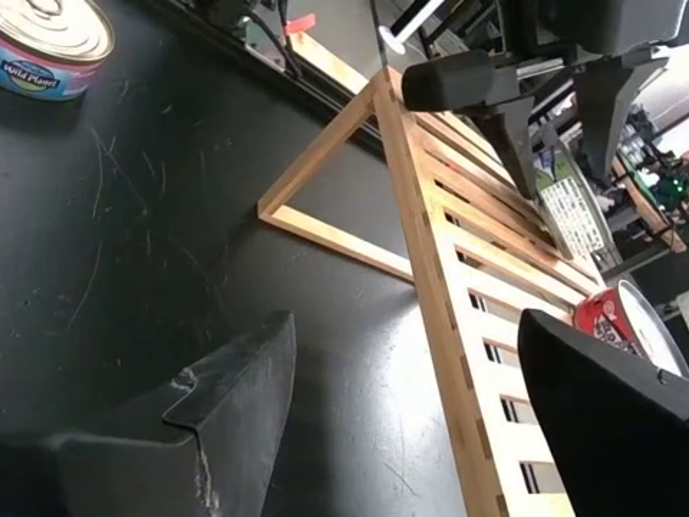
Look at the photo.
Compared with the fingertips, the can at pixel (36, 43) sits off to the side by 0.219 m left.
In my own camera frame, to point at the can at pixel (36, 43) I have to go up.
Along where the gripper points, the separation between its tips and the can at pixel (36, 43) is 0.216 m.
